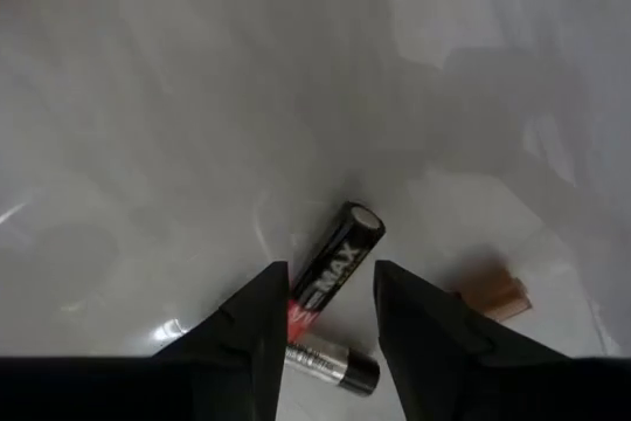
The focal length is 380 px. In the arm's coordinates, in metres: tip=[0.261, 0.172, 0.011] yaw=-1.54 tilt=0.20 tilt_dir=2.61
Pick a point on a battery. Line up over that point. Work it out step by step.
Battery: pixel (356, 229)
Spot straight below the gripper: (331, 260)
Offset right in the image ≈ 0.006 m
Offset up in the image ≈ 0.011 m
Image right, in the arm's axes = (cos(yaw), sin(yaw)) = (cos(-1.54), sin(-1.54)) = (0.031, -1.000)
Image up, in the arm's axes = (-sin(yaw), cos(yaw)) = (1.000, 0.031)
Move = offset right × image right + offset up × image up = 0.006 × (0.031, -1.000) + 0.011 × (1.000, 0.031) = (0.011, -0.006) m
Target = tip + move = (0.261, 0.172) + (0.011, -0.006) = (0.272, 0.166) m
Distance to move = √(0.011² + (-0.006)²) = 0.013 m
Lined up to begin with (within 0.02 m)? 0.013 < 0.02, so yes
